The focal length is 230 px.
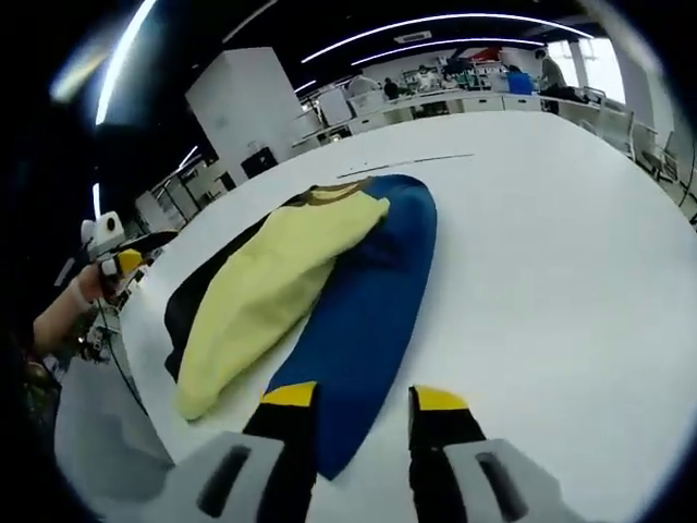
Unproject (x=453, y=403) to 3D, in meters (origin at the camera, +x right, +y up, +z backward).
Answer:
(0.039, -0.054, -0.082)

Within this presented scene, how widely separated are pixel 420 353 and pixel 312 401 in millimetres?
80

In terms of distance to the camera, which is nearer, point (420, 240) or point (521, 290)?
point (521, 290)

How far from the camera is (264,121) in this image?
208.5cm

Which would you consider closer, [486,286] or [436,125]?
[486,286]

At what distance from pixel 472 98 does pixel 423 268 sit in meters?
2.25

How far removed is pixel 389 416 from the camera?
0.12 metres

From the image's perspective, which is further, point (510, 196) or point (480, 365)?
point (510, 196)

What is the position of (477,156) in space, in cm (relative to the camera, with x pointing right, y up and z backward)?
(20.9, 21.8, -33.2)

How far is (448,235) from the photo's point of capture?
0.21 meters

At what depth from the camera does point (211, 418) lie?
150 millimetres

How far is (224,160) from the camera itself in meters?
2.46

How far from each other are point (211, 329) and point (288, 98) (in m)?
3.42

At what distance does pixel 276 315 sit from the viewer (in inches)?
7.26

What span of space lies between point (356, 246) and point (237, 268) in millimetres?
190

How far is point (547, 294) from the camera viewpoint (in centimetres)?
12.7

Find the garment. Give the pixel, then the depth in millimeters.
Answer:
[361,294], 174 millimeters

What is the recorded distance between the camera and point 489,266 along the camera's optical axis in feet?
0.55
